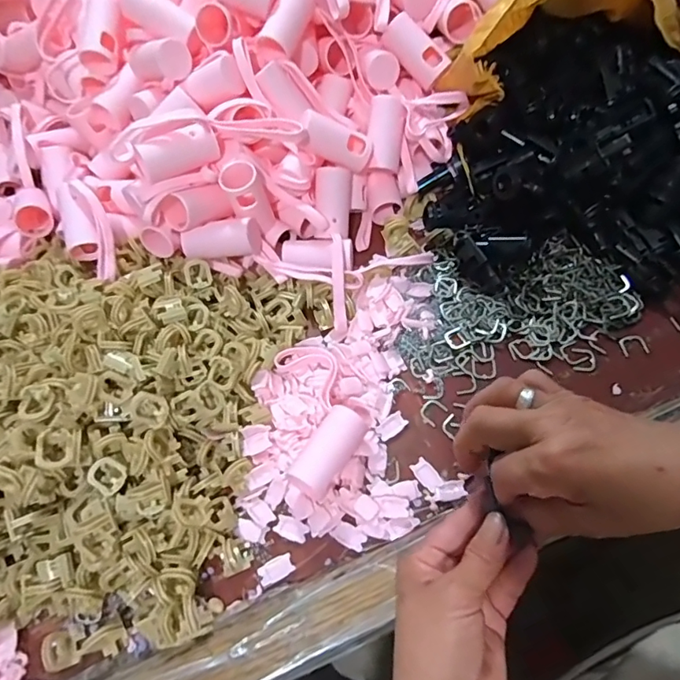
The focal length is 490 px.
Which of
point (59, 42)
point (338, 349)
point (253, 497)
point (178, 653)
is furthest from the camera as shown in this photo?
point (59, 42)

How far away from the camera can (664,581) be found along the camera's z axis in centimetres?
44.5

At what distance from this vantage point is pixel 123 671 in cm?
31.2

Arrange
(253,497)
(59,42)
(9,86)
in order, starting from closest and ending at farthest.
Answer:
(253,497) → (59,42) → (9,86)

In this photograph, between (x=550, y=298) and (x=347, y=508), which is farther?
(x=550, y=298)

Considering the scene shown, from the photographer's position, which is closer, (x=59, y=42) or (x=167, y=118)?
(x=167, y=118)

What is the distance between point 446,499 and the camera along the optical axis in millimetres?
351

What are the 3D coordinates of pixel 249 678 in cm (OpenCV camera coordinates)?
(-5.5, 20.6, 30.1)

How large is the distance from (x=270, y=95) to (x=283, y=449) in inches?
11.57

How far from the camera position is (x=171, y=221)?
416mm

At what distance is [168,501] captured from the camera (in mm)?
340

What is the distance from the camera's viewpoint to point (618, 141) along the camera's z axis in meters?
0.389

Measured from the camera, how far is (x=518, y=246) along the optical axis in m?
0.397

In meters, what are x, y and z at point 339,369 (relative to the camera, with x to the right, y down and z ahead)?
(0.000, 0.024, 0.394)

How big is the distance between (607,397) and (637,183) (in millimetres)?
181

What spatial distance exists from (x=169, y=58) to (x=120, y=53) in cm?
7.5

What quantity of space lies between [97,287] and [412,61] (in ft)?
1.097

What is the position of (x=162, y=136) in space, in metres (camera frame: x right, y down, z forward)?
(-0.138, -0.158, 0.383)

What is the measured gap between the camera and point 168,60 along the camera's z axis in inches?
16.01

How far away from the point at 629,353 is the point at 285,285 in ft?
0.936

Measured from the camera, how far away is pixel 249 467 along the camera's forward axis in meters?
0.365

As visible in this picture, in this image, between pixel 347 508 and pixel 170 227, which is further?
pixel 170 227

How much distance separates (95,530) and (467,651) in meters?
0.233
